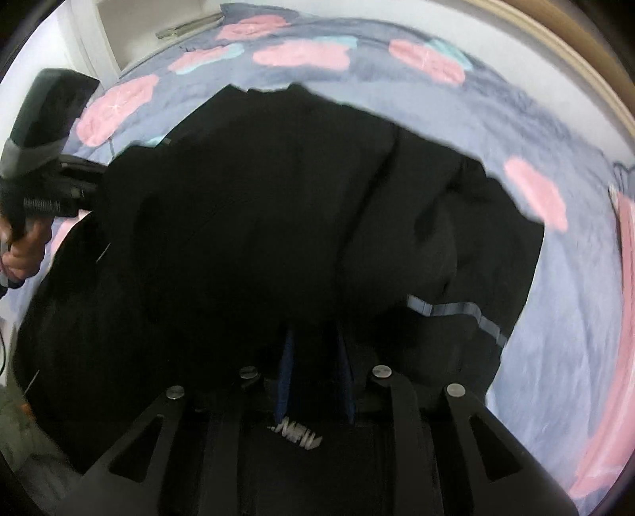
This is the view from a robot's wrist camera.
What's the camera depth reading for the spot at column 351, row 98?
0.324m
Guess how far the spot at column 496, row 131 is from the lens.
0.309m
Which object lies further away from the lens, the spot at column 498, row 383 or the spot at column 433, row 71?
The spot at column 433, row 71
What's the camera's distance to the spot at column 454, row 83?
0.371m
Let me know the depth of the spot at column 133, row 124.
0.330m
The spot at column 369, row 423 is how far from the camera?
0.065m
